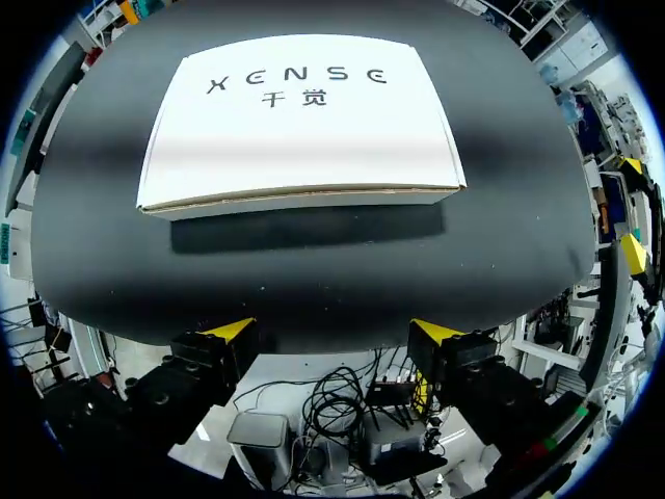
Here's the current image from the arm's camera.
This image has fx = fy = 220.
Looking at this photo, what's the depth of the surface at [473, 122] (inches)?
about 6.4 in
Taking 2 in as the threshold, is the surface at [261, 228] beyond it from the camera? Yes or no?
yes
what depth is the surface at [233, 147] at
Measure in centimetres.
about 9.9 cm
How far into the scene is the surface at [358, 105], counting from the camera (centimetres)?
about 10.7 cm
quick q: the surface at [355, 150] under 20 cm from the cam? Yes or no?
yes
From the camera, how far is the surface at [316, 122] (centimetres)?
about 10.4 cm
